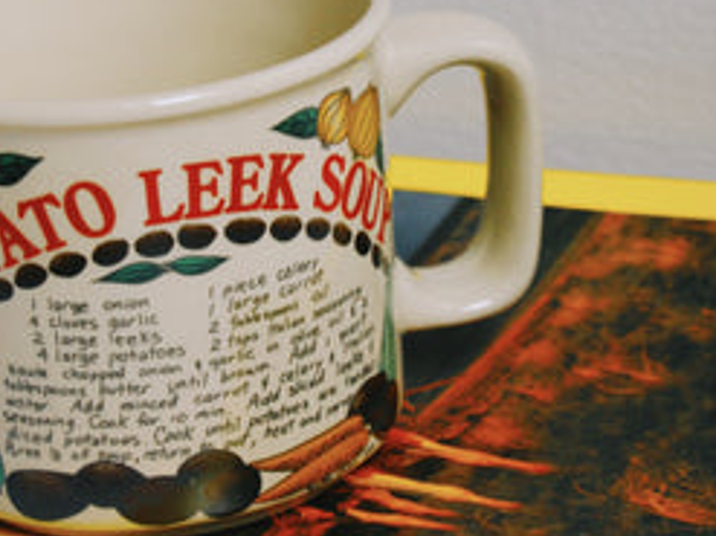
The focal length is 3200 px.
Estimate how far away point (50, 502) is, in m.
0.617
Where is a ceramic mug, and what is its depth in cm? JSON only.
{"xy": [163, 221], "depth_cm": 60.1}
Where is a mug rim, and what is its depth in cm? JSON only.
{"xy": [108, 105], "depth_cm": 59.6}
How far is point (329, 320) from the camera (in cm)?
62.5
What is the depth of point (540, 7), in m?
0.806
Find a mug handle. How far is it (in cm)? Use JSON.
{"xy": [505, 166], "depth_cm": 67.5}
